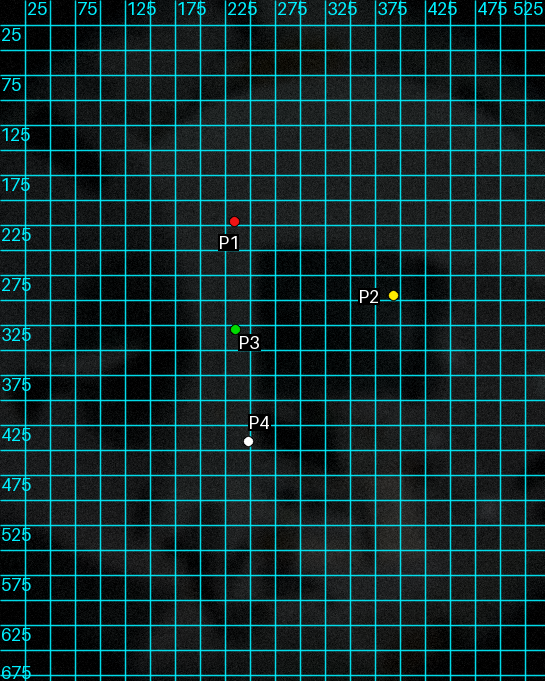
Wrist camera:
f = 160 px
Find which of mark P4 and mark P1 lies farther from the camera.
Mark P4.
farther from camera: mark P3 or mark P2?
Looks like mark P2.
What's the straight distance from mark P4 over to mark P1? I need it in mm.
They're about 429 millimeters apart.
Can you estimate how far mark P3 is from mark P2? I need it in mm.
Straight line: 455 millimeters.
